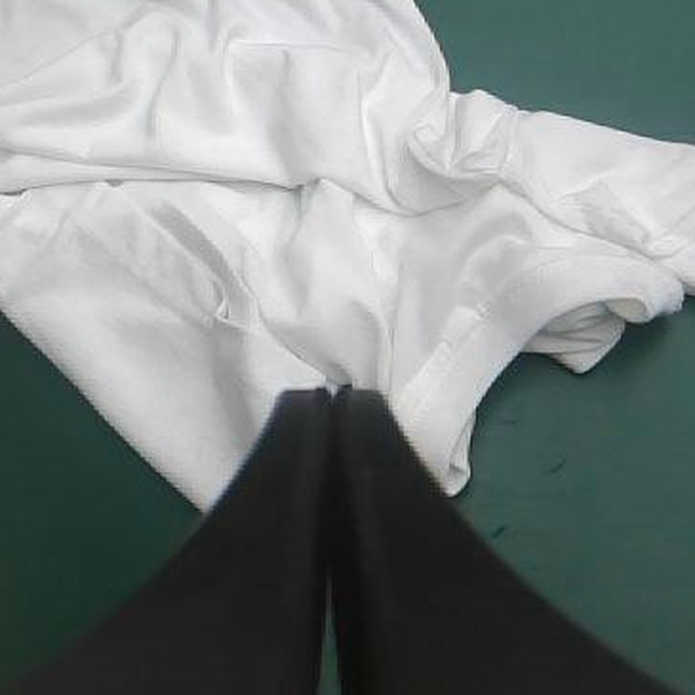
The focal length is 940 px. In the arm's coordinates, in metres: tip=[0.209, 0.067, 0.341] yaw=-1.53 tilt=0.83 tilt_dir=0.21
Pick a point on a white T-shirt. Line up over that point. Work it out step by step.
White T-shirt: pixel (96, 77)
Going straight down, the gripper lands at: (442, 600)
Gap right in the picture ~ -0.158 m
Gap up in the picture ~ 0.238 m
Picture right, in the arm's axes = (cos(yaw), sin(yaw)) = (cos(-1.53), sin(-1.53)) = (0.041, -0.999)
Picture up, in the arm's axes = (-sin(yaw), cos(yaw)) = (0.999, 0.041)
Move = gap right * picture right + gap up * picture up = -0.158 * (0.041, -0.999) + 0.238 * (0.999, 0.041) = (0.231, 0.168) m
Goal = tip + move = (0.209, 0.067) + (0.231, 0.168) = (0.440, 0.235) m
Distance to move = sqrt(0.231**2 + 0.168**2) = 0.286 m
Already lined up (within 0.02 m)? 0.286 >= 0.02, so no
